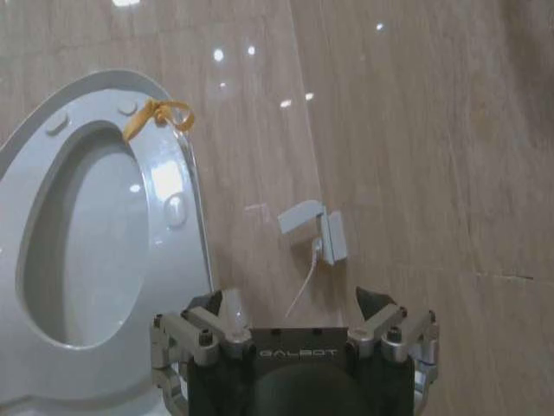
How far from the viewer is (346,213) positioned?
1.977ft

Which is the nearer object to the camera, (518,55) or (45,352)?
(518,55)

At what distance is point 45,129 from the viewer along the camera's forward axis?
1.683 ft

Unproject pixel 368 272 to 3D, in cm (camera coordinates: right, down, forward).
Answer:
(16.9, 8.3, 52.1)

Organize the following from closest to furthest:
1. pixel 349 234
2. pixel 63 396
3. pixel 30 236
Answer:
pixel 63 396 < pixel 30 236 < pixel 349 234

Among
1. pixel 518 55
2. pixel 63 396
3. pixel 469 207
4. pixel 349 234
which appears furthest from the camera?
pixel 349 234

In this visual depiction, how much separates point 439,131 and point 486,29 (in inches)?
3.21

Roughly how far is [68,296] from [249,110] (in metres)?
0.555

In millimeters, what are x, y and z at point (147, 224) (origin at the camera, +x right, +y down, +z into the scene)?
(-224, 16, 485)

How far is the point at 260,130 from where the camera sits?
824 millimetres

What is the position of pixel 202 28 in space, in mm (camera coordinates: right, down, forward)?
(-223, -415, 839)

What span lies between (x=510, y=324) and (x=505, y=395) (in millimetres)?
53

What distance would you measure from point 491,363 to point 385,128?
0.242m

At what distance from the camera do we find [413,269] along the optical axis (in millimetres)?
369

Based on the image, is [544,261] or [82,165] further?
[82,165]

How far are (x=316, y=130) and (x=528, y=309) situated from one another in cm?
60.4

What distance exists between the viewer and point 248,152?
0.817 m

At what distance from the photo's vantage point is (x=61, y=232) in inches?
20.12

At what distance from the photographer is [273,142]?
0.822 m

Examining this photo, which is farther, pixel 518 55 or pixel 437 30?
pixel 437 30

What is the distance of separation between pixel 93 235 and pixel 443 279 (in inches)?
21.97

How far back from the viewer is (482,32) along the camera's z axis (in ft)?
0.725

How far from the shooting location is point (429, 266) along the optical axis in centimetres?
33.2
